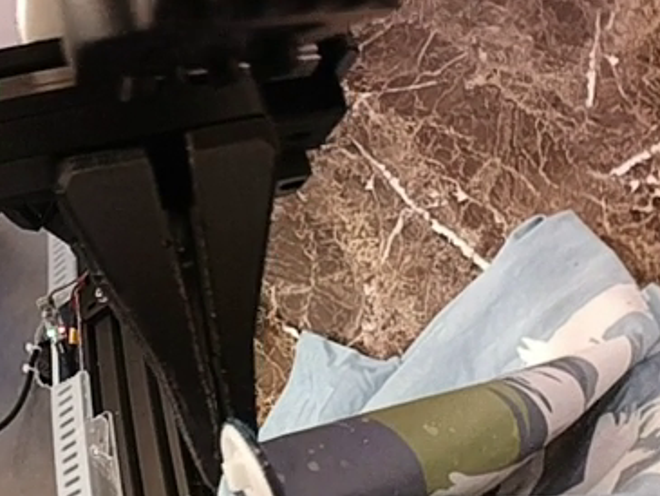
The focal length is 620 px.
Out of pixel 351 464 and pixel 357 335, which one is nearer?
pixel 351 464

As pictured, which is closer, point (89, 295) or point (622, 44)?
point (622, 44)

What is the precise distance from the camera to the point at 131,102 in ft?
0.399

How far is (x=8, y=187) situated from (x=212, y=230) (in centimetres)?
4.5

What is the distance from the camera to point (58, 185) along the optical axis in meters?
0.119

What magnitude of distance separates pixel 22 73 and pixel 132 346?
37.5 centimetres

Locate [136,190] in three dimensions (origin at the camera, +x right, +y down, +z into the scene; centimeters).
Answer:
(-3.9, -1.2, 12.1)

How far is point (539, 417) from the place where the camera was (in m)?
0.187

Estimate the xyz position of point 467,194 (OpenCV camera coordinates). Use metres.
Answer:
(0.086, -0.033, 0.381)

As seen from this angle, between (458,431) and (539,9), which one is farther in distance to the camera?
(539,9)

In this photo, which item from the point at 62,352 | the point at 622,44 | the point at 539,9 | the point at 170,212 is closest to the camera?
the point at 170,212

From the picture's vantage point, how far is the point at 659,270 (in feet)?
0.965

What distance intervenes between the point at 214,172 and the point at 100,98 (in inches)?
1.13

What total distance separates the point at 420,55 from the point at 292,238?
0.576 ft

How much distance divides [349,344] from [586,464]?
0.176 metres

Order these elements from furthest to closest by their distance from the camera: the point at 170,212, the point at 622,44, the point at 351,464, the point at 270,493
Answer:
1. the point at 622,44
2. the point at 351,464
3. the point at 170,212
4. the point at 270,493

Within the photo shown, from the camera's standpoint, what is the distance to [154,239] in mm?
124

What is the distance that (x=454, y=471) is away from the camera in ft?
0.553

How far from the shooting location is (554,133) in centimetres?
36.9

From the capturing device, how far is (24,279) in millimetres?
607

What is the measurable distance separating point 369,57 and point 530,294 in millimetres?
285

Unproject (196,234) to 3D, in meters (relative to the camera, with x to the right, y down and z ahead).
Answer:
(-0.028, -0.003, 0.129)

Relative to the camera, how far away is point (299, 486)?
0.149 meters
